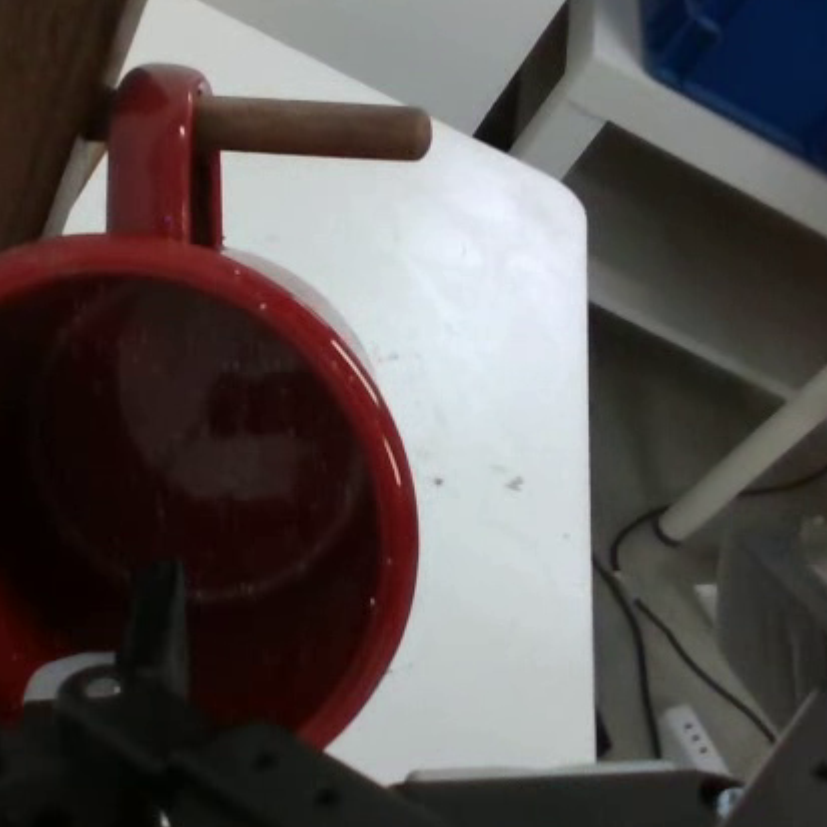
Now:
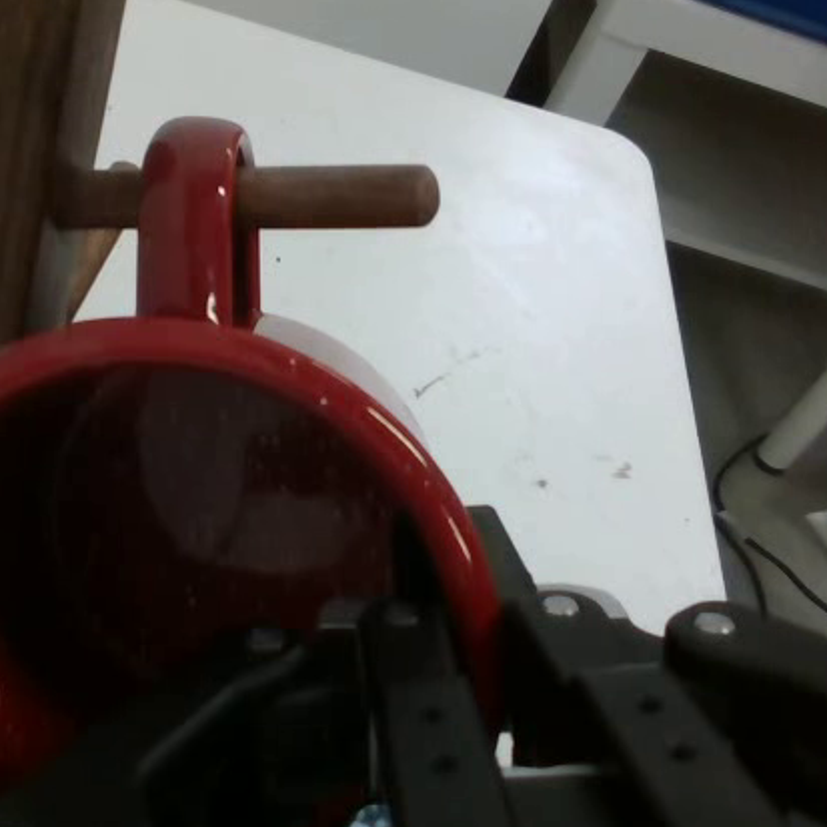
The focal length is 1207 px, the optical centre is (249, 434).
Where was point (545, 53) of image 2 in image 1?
[514, 108]
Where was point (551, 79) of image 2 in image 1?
[515, 133]
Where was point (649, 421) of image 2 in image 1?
[546, 443]
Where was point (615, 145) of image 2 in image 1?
[556, 191]
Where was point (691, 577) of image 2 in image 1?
[560, 583]
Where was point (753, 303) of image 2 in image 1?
[675, 382]
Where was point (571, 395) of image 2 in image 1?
[478, 407]
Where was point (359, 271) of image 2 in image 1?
[300, 262]
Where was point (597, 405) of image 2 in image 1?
[501, 420]
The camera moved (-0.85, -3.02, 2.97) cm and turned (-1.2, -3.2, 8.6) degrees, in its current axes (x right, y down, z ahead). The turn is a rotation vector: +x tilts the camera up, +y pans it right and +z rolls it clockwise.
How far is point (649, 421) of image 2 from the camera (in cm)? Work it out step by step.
Same point in image 1: (546, 443)
Lens distortion: small
With the camera's turn undone = (546, 443) rotated by (1.2, 3.2, -8.6) degrees = (615, 367)
Disparity in y = 367 - 421 = -54 px
Pixels from centre = 367 - 434 = -67 px
Depth = (focal length × move down - pixels from centre × move ahead) / disparity = (1207 × (-3.02) - (-67) × 2.97) / (-54) = (-3645.14 - (-198.99)) / (-54) = -3446.15 / (-54) = 63.8 cm
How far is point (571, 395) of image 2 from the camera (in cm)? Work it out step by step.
Same point in image 1: (478, 407)
Lens distortion: small
With the camera's turn undone = (478, 407) rotated by (1.2, 3.2, -8.6) degrees = (540, 342)
Disparity in y = 342 - 395 = -53 px
Pixels from centre = 342 - 434 = -92 px
Depth = (focal length × move down - pixels from centre × move ahead) / disparity = (1207 × (-3.02) - (-92) × 2.97) / (-53) = (-3645.14 - (-273.24)) / (-53) = -3371.9 / (-53) = 63.6 cm
